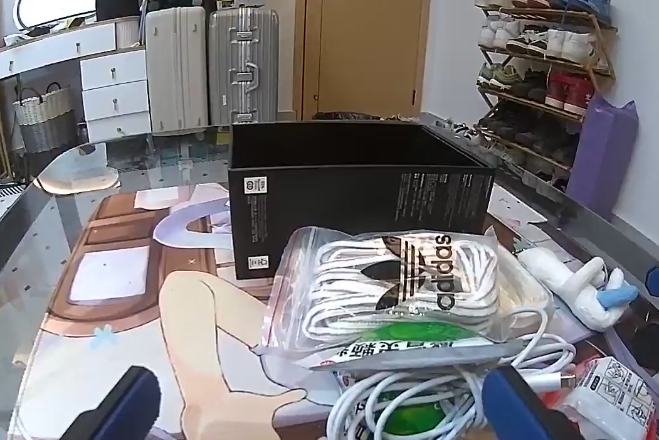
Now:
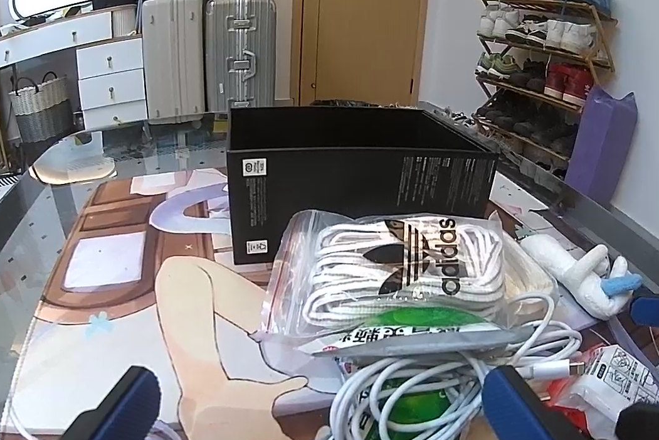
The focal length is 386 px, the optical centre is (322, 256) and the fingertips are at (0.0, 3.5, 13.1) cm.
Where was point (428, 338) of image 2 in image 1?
[422, 353]
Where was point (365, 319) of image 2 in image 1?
[362, 333]
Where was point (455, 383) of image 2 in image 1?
[449, 395]
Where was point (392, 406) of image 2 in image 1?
[387, 418]
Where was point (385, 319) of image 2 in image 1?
[382, 334]
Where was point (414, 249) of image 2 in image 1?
[411, 265]
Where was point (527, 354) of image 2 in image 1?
[520, 366]
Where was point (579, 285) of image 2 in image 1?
[575, 298]
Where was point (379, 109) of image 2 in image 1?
[379, 123]
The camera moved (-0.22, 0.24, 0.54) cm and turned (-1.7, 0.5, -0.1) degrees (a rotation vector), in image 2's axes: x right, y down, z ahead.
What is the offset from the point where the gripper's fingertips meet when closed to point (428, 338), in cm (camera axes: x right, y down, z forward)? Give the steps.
Match in image 1: (422, 353)
Lens distortion: small
Corrected for the turn = (422, 353) rotated by (1.7, -0.5, 0.1) degrees = (418, 341)
Parallax in x = 418 − 428 = -10 px
Pixels from centre = 418 − 322 = 96 px
Depth = (focal length × move right − pixels from centre × move ahead) / parallax = (386 × (-0.22) − 96 × 0.54) / (-10) = (-84.92 − 51.84) / (-10) = -136.76 / (-10) = 13.7 cm
Right of the camera ≈ 3.9 cm
Down from the camera ≈ 3.0 cm
From the fingertips = (right, down, depth) − fingertips = (3.9, 3.0, 13.7) − (0.0, 3.5, 13.1) = (3.9, -0.5, 0.6) cm
If I closed now, would that point be between the fingertips? maybe
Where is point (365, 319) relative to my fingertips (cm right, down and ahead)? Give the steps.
Match in image 1: (362, 333)
Lens distortion: small
Corrected for the turn = (362, 333) rotated by (1.7, -0.5, 0.1) degrees = (358, 321)
Parallax in x = 358 − 365 = -7 px, too small to triangulate
Estimated depth ≈ 16.3 cm
Right of the camera = (x − centre x) × depth / focal length = (365 − 322) × 16.3 / 386 = 1.8 cm
Down from the camera = (y − centre y) × depth / focal length = (319 − 256) × 16.3 / 386 = 2.7 cm
From the fingertips = (right, down, depth) − fingertips = (1.8, 2.7, 16.3) − (0.0, 3.5, 13.1) = (1.8, -0.8, 3.2) cm
If I closed now, would that point be between the fingertips? no
